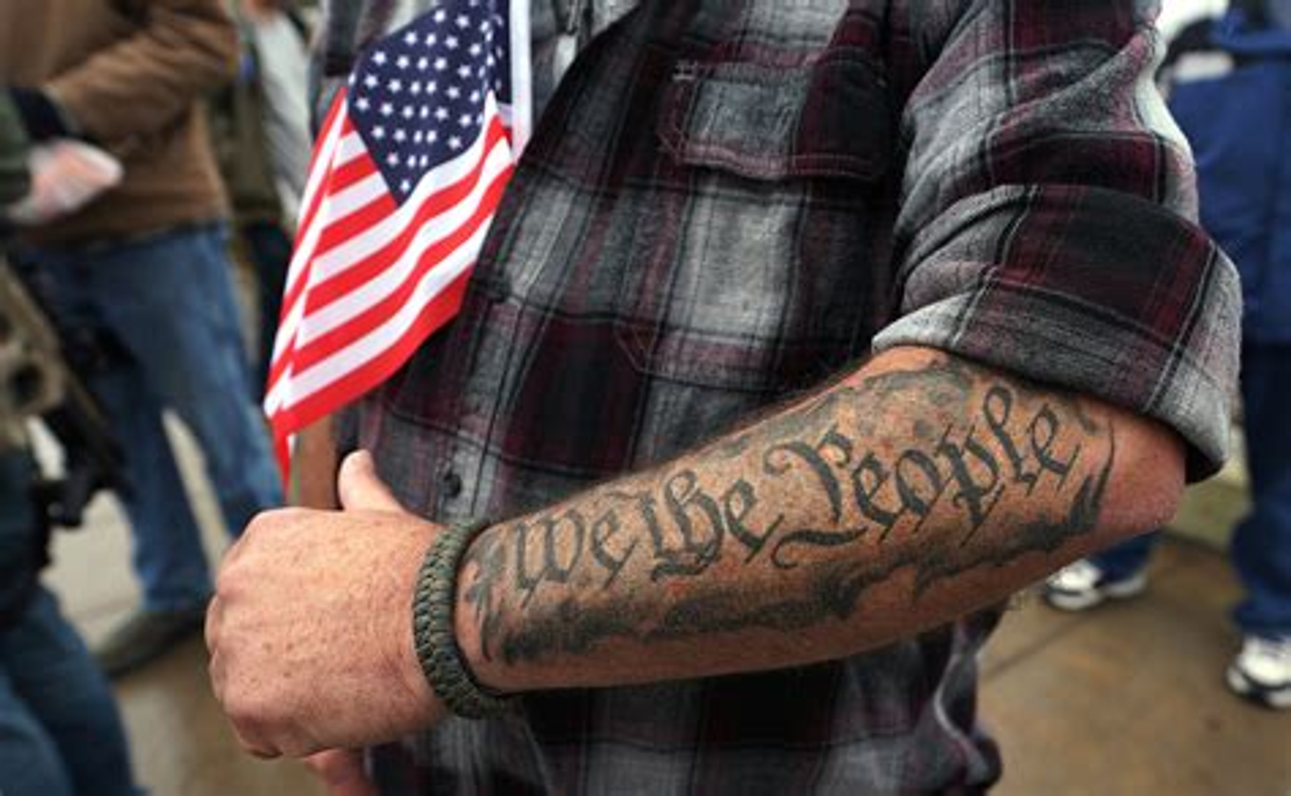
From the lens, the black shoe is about 236.4 cm away.
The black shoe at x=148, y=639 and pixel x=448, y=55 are 165.6 cm apart.
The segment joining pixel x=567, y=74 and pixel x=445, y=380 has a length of 21.9 cm.
